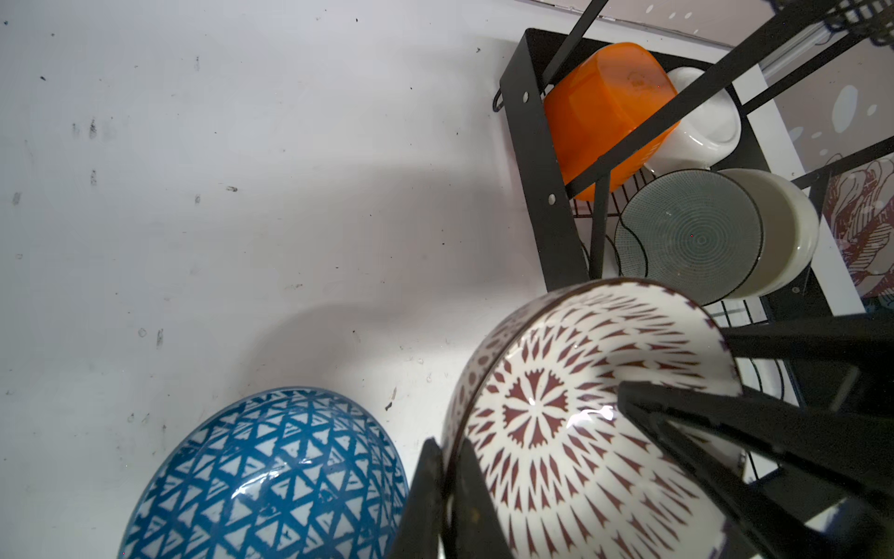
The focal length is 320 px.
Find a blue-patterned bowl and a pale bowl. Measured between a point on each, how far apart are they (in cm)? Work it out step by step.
Blue-patterned bowl: pixel (271, 480), depth ≈ 17.9 cm
Pale bowl: pixel (784, 242), depth ≈ 25.0 cm
Offset in the image plane ≈ 39.2 cm
Depth offset = 25.0 − 17.9 = 7.1 cm
Distance = √(offset in the image plane² + depth offset²) = √(39.2² + 7.1²) = 39.8 cm
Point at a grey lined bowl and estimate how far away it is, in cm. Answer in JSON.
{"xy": [691, 231], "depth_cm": 28.3}
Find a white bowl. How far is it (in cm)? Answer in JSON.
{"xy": [701, 125], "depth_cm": 31.2}
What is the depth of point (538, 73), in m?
0.302
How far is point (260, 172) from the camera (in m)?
0.253
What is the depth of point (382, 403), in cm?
23.4
